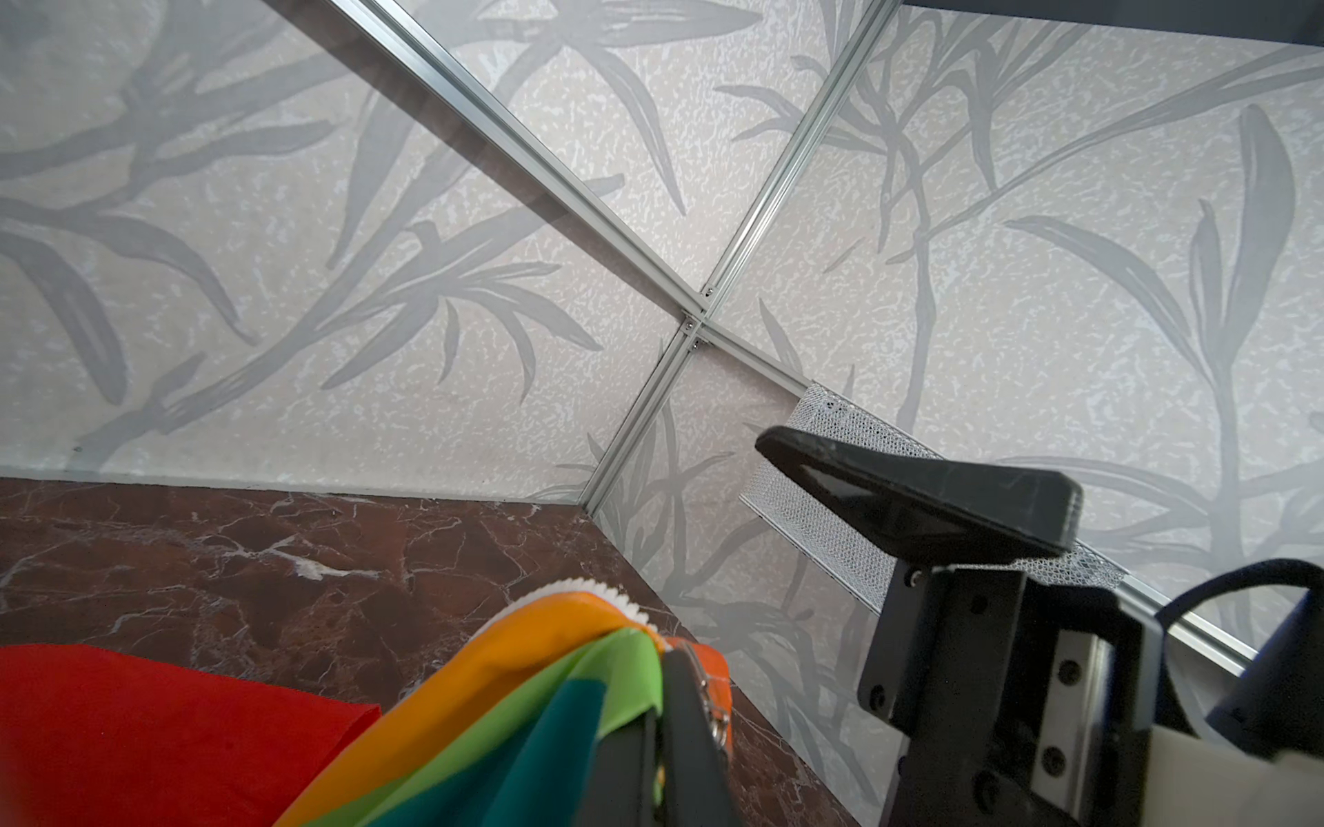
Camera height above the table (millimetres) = 314
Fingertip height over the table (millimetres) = 258
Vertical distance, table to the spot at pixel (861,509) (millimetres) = 303
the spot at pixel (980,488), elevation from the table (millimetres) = 326
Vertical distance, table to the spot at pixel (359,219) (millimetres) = 243
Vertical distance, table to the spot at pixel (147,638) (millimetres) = 0
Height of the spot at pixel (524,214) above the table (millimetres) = 330
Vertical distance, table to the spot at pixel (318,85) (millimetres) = 316
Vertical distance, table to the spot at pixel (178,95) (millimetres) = 260
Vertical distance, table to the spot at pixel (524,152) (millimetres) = 375
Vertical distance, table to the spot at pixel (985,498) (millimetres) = 325
